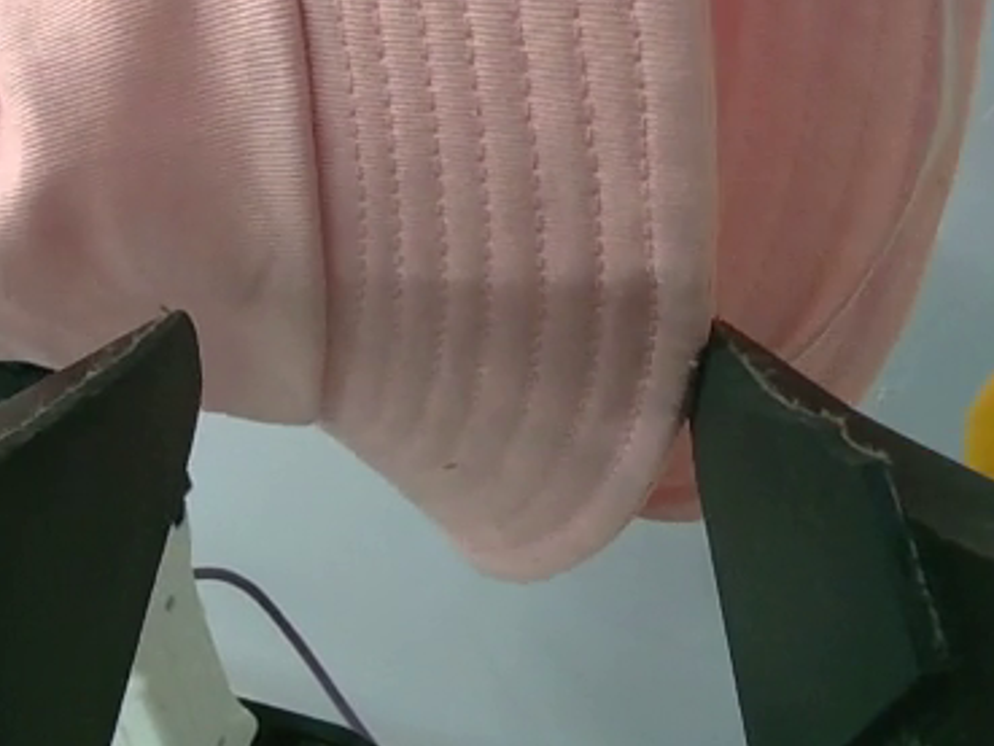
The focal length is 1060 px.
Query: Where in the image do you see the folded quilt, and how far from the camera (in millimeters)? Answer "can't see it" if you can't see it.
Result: can't see it
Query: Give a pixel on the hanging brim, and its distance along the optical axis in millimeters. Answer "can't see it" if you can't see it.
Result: [486, 106], 138 mm
